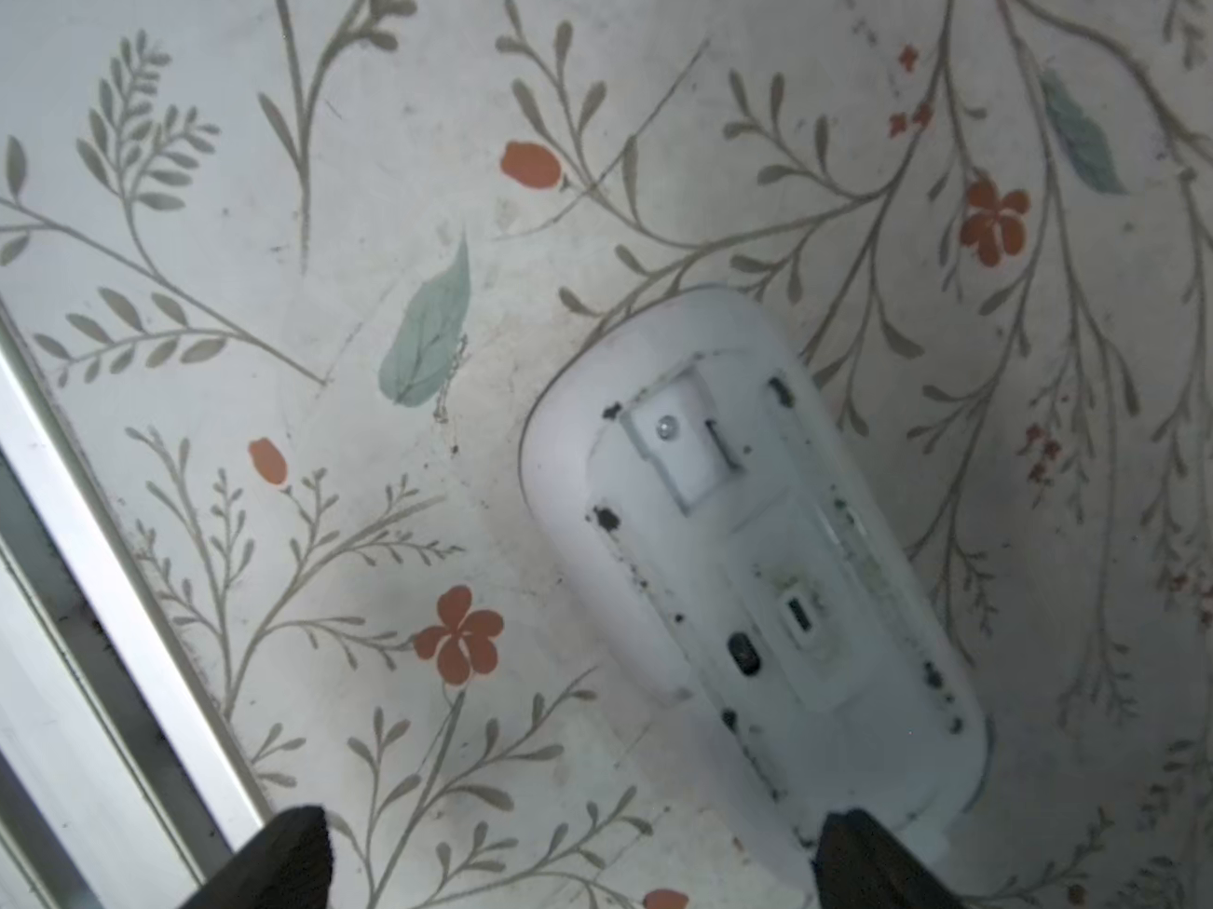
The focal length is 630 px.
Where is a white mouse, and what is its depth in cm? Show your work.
Pixel: (754, 567)
Edges: (626, 671), (892, 530)
Apparent span = sqrt((892 - 626)^2 + (671 - 530)^2) = 301 px
Real span ≈ 5.1 cm
Depth = focal length * real span / apparent span = 630 * 5.1 / 301 = 10.7 cm
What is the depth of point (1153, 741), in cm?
15.6
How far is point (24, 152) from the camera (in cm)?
10.5
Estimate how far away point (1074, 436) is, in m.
0.136
